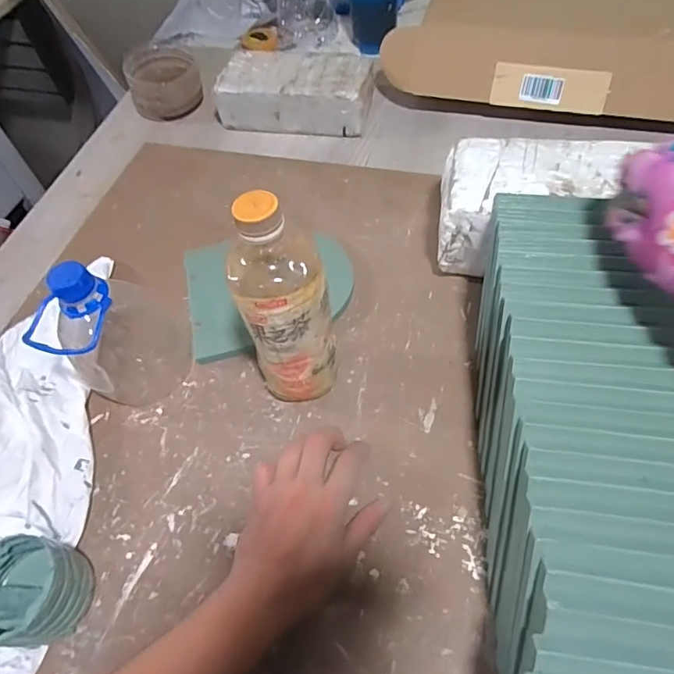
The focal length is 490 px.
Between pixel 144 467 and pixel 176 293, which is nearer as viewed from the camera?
pixel 144 467

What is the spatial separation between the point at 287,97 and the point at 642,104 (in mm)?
446

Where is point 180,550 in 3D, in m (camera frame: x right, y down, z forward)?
(-0.123, 0.169, 0.391)

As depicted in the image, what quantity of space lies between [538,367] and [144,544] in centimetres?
33.2

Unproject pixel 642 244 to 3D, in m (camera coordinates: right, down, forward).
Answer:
(0.195, -0.059, 0.307)

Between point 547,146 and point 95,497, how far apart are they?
0.518 metres

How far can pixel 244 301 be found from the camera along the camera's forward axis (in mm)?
333

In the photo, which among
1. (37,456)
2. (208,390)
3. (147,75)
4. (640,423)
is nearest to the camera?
(640,423)

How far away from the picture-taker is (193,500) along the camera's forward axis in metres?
0.412

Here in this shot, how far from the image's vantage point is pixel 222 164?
0.641m

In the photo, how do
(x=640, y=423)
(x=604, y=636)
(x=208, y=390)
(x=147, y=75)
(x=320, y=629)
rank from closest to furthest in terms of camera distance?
(x=604, y=636) → (x=640, y=423) → (x=320, y=629) → (x=208, y=390) → (x=147, y=75)

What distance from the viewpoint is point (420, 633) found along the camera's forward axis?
13.65 inches

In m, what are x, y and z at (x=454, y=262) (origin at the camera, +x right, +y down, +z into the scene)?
(0.117, -0.075, 0.486)

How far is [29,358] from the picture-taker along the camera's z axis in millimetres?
482

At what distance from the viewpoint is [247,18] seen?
87.6cm

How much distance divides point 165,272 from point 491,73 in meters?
0.483

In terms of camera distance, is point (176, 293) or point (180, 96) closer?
point (176, 293)

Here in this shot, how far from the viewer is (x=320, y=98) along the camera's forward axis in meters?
0.637

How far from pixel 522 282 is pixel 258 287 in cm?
19.7

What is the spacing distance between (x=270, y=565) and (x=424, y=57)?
62.1cm

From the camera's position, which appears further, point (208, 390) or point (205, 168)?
point (205, 168)

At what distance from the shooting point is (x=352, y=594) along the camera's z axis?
1.181ft

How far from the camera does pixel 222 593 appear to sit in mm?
333
